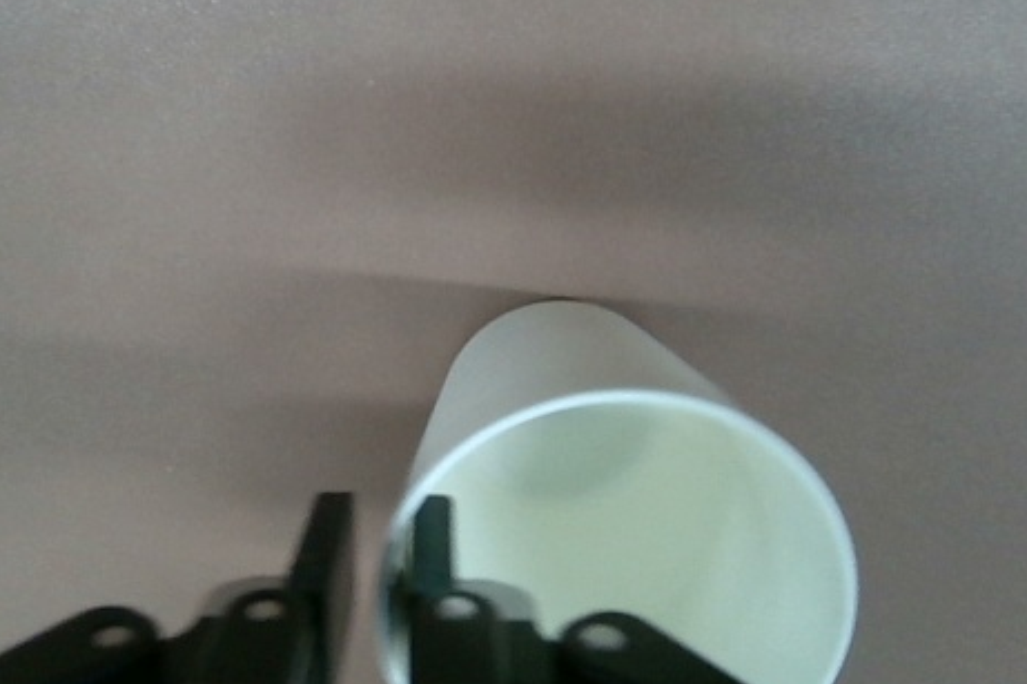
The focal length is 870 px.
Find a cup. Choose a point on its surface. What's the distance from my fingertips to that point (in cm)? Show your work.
Where the fingertips would meet: at (378, 576), depth ~ 16.4 cm
Cup: at (611, 484), depth ~ 21.6 cm
Ahead = object depth - fingertip depth = 21.6 - 16.4 = 5.2 cm
Right of the fingertips ~ 5.5 cm
Down from the fingertips ~ -0.4 cm
Total distance = sqrt(ahead**2 + right**2 + down**2) = sqrt(5.2**2 + 5.5**2 + (-0.4)**2) = 7.6 cm
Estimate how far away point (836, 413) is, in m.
0.22
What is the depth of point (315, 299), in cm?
21.4
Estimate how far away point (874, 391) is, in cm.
21.9
